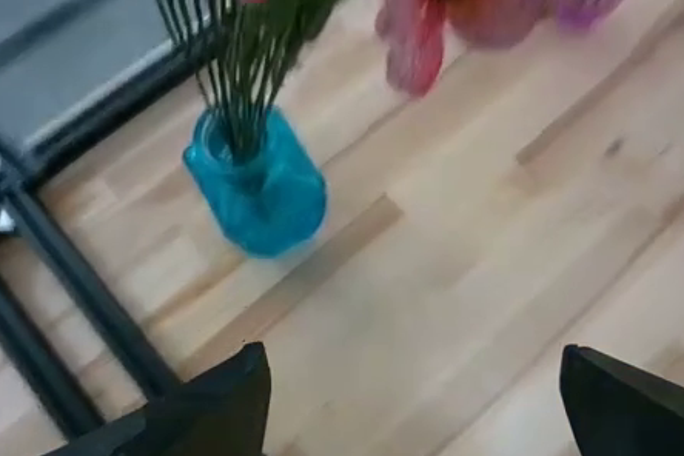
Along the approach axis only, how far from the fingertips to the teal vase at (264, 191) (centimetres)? 17.8cm
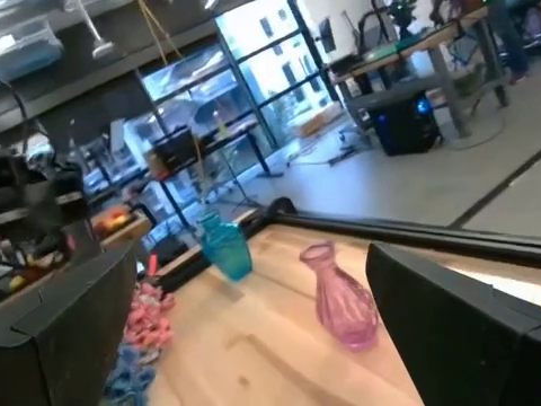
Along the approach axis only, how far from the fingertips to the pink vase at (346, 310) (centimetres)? 20.0cm
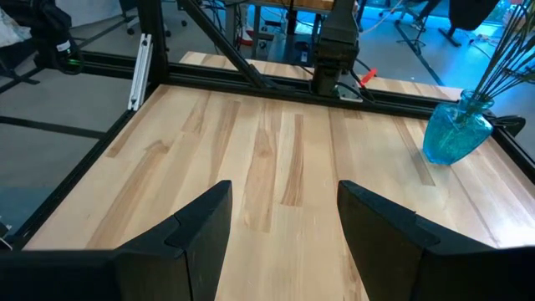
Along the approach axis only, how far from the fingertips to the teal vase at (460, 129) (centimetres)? 31.8cm
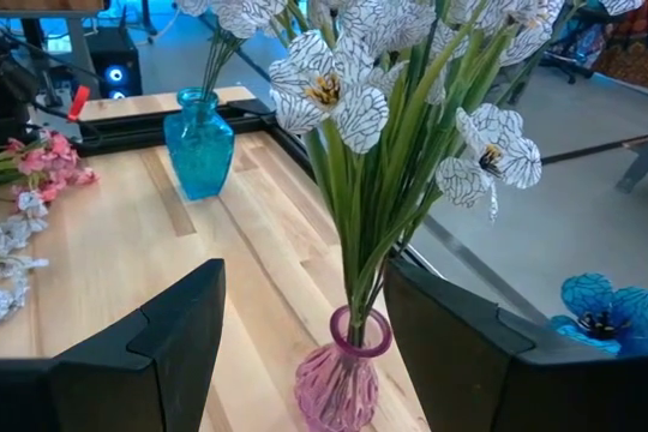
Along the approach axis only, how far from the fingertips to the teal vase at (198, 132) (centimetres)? 35.0cm
